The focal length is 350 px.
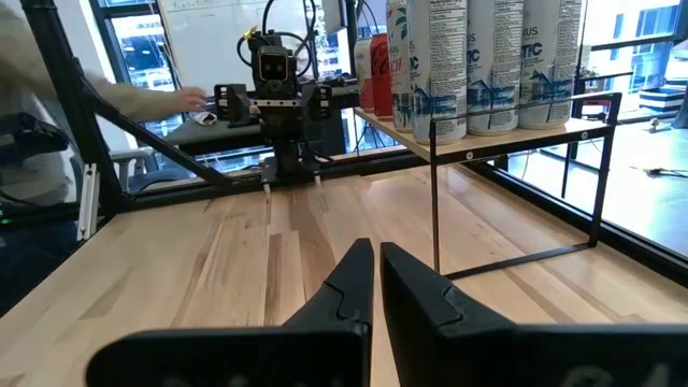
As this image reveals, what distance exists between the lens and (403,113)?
1.408 ft

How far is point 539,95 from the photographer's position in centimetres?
36.4

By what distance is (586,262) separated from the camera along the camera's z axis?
1.276 feet

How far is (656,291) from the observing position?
0.336m

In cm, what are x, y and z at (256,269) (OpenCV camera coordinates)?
(-12.4, 9.9, 45.6)

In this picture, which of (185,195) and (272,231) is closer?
(272,231)

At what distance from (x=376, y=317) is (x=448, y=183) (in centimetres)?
38.4

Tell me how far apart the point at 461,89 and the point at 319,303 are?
1.081ft

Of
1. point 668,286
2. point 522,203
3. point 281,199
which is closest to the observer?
point 668,286

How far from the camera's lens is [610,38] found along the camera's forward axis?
12.604 ft

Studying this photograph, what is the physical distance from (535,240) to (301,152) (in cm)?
49.1

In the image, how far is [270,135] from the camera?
706 millimetres

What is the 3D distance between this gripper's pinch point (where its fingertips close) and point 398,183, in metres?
0.592

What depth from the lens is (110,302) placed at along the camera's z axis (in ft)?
1.374

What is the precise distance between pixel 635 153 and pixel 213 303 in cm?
388.4

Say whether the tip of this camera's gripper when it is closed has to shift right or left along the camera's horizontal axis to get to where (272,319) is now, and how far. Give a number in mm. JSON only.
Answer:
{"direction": "left", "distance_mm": 92}

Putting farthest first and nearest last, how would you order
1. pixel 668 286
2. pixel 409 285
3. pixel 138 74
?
pixel 138 74 → pixel 668 286 → pixel 409 285

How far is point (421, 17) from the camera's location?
32.5 cm

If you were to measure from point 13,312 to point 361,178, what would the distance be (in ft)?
1.858

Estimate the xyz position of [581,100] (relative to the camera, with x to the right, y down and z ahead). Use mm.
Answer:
(240, -97, 360)

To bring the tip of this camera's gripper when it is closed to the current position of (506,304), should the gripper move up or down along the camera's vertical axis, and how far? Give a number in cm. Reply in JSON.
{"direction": "down", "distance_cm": 9.1}

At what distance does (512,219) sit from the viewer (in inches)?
19.75

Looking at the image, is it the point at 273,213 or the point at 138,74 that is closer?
the point at 273,213

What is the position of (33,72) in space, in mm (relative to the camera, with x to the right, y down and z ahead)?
(-618, -236, 671)

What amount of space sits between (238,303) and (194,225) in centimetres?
27.3

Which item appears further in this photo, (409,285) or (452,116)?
(452,116)

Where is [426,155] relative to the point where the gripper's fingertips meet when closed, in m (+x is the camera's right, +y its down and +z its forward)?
(0.067, -0.058, 0.252)
